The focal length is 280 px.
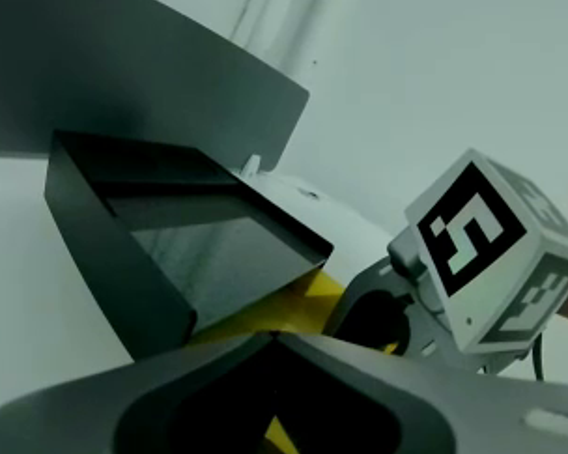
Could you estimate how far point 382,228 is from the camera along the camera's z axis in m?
0.844

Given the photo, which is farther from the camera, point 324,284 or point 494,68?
point 494,68

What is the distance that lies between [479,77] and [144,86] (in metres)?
0.839

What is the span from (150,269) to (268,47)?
1.794ft

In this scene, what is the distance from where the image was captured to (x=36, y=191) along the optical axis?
0.838ft

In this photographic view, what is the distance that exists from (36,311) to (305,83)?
743 mm

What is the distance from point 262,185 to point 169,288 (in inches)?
21.58

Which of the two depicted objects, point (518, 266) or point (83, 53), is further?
point (83, 53)

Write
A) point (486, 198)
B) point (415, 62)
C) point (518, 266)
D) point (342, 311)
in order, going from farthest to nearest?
point (415, 62) > point (342, 311) > point (486, 198) > point (518, 266)

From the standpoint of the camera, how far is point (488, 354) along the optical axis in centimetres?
12.9

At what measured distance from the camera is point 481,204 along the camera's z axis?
4.83 inches

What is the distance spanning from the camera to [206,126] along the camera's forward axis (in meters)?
0.493

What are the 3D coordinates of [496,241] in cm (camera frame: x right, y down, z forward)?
(9.5, 0.9, 11.1)

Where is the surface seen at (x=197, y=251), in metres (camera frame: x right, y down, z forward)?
(-0.067, 0.020, 0.214)

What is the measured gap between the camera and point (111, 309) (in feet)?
0.597

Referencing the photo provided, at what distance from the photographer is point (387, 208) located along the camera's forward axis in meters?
0.830

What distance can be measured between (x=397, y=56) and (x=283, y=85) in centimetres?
42.2

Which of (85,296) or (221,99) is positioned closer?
(85,296)

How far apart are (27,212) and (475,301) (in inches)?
14.31

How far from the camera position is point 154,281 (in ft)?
0.476

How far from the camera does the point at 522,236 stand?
0.325 ft

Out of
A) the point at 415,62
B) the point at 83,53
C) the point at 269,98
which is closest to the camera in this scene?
the point at 83,53

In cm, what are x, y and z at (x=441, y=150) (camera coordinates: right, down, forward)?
(45.4, -21.1, 73.0)
